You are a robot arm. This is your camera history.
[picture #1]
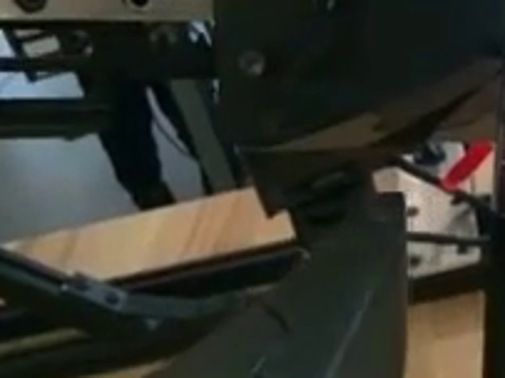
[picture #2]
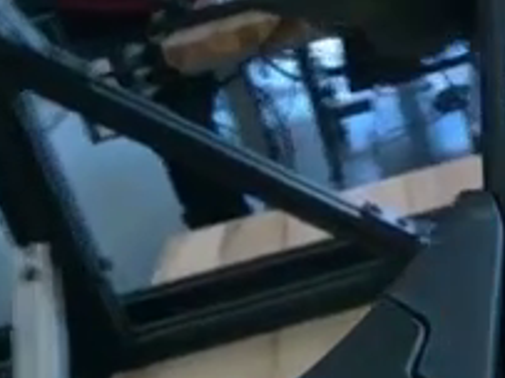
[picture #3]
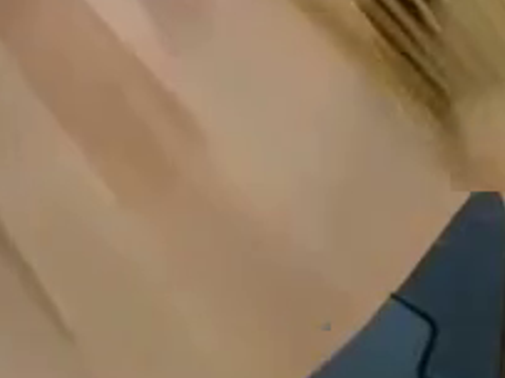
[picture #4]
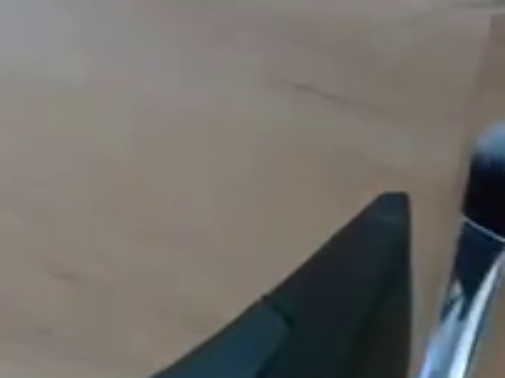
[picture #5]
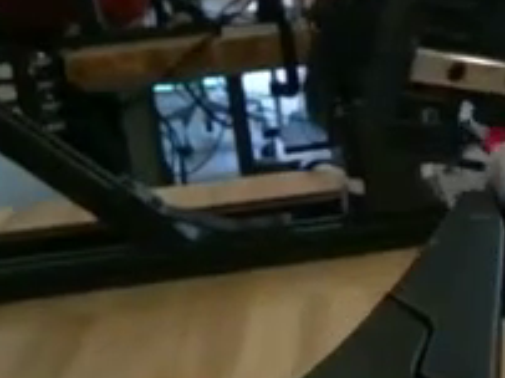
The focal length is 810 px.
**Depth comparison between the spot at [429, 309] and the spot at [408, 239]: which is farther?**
spot at [408, 239]

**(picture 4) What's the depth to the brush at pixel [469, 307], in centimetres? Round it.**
12

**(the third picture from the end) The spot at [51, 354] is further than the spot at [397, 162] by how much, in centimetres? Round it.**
6

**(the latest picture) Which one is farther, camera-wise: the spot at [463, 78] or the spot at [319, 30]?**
spot at [319, 30]

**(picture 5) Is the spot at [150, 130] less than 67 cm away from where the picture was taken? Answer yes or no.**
No

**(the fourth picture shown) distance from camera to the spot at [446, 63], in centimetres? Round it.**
11

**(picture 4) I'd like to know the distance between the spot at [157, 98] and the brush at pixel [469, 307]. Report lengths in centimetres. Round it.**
6

